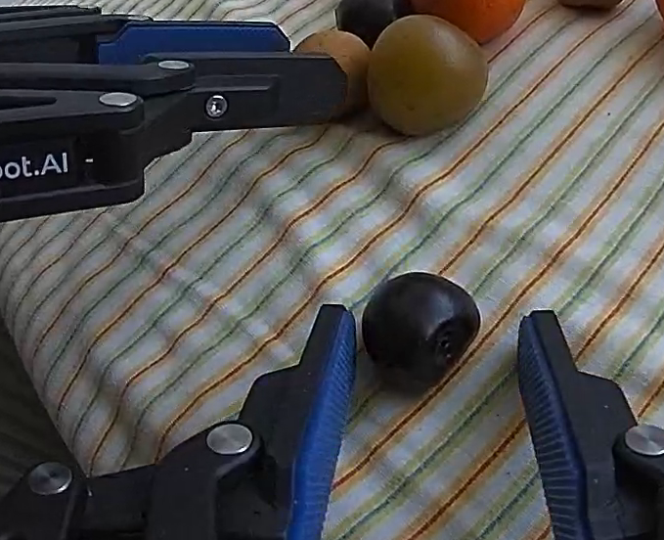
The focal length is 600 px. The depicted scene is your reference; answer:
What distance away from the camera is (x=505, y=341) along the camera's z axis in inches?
4.91

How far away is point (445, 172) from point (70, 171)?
9.2 centimetres

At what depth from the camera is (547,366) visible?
9.8 cm

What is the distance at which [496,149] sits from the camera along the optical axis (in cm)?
14.9

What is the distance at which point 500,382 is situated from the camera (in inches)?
4.77

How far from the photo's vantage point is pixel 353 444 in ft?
0.40

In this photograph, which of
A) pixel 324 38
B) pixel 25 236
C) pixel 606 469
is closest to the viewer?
pixel 606 469

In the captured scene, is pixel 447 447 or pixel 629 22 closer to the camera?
pixel 447 447

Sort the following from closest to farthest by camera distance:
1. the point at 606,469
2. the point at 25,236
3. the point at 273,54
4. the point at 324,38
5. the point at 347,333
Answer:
the point at 606,469 → the point at 347,333 → the point at 273,54 → the point at 324,38 → the point at 25,236

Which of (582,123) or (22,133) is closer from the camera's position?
(22,133)

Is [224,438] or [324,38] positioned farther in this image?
[324,38]

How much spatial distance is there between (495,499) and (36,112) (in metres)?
0.11

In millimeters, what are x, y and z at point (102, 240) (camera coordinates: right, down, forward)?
(-69, -7, 171)

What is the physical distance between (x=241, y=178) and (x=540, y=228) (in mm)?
82

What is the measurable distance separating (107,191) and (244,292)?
56 mm

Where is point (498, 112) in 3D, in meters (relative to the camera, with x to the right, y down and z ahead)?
(0.045, -0.043, 0.155)

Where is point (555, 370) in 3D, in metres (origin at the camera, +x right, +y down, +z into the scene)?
(0.037, 0.018, 0.096)

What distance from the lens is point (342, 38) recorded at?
0.16 meters

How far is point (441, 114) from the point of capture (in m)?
0.15

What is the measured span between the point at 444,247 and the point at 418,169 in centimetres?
2.4

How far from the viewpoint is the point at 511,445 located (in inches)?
4.51

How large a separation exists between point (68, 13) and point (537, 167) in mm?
146

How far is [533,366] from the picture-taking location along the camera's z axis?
0.10 meters
